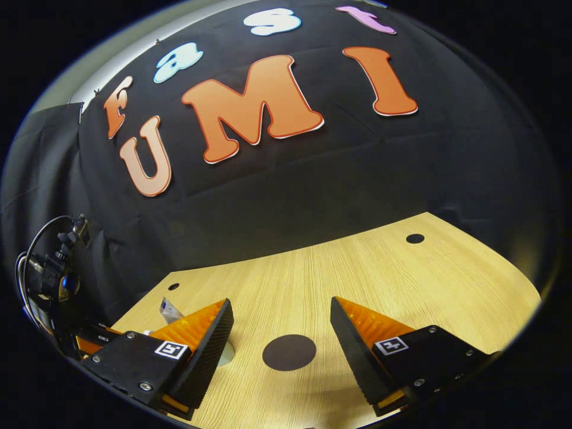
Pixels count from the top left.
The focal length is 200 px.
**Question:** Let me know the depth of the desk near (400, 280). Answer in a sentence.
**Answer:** It's 299 millimetres away.

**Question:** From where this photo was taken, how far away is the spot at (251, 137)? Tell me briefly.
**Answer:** About 472 millimetres.

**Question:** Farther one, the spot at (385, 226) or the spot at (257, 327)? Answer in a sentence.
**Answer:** That's the spot at (385, 226).

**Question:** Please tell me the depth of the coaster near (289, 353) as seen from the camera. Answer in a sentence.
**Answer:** The coaster near (289, 353) sits about 222 millimetres away.

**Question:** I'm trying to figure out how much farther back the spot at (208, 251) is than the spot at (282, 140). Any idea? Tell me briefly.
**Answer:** By about 196 millimetres.

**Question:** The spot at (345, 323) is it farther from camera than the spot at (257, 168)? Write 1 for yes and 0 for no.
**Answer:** 0

